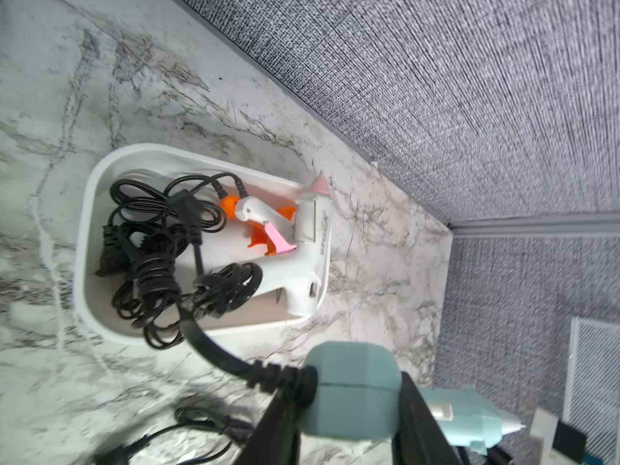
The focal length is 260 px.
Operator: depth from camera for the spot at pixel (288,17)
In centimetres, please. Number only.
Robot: 32.3
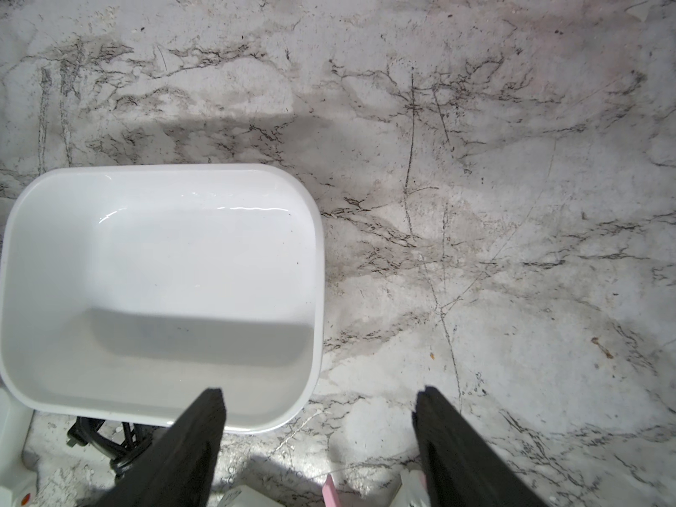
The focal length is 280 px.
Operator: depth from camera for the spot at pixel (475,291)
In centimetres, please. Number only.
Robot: 23.6
